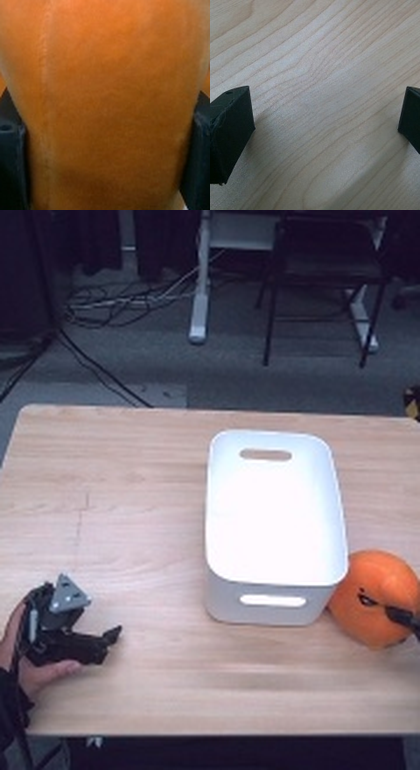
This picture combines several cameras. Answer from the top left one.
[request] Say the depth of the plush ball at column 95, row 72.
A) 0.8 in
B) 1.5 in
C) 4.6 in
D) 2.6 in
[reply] D
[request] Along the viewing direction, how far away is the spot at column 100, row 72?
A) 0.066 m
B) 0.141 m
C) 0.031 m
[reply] A
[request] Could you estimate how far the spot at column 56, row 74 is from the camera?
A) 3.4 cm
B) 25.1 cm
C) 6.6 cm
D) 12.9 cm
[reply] C
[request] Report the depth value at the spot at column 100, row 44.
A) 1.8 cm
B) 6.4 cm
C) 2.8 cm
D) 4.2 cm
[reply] B
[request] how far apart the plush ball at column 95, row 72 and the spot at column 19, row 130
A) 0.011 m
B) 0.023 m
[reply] B
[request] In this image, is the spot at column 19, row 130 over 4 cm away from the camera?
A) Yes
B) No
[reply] A
